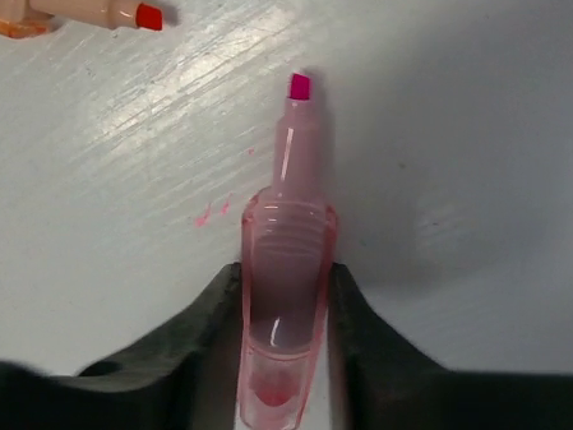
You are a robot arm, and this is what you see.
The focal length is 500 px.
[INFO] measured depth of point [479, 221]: 0.134 meters
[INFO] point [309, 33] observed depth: 0.123 meters
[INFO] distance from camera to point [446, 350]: 0.151 meters
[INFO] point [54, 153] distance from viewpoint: 0.147 meters
